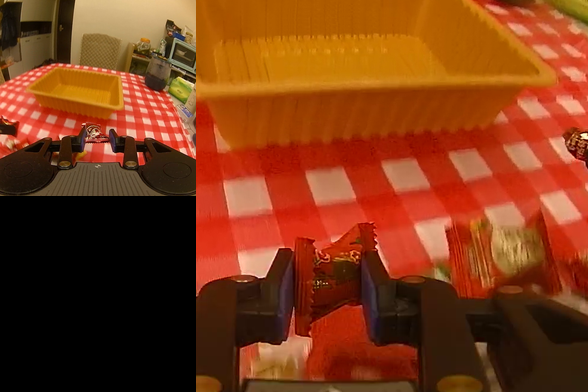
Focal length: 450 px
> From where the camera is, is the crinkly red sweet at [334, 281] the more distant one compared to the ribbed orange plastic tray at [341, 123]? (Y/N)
N
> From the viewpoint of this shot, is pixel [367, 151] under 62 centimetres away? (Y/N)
Y
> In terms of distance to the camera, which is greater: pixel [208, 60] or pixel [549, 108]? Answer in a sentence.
Between pixel [208, 60] and pixel [549, 108], the more distant from the lens is pixel [549, 108].
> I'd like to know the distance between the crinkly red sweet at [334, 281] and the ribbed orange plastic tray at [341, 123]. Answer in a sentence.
distance from the crinkly red sweet at [334, 281] to the ribbed orange plastic tray at [341, 123] is roughly 17.4 centimetres
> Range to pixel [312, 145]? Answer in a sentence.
Seen from the camera, pixel [312, 145] lies at a depth of 30.7 centimetres.
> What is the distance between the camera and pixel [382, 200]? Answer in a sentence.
Along the camera's viewing axis, pixel [382, 200] is 28.9 centimetres out.
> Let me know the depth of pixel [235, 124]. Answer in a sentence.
Along the camera's viewing axis, pixel [235, 124] is 26.1 centimetres out.
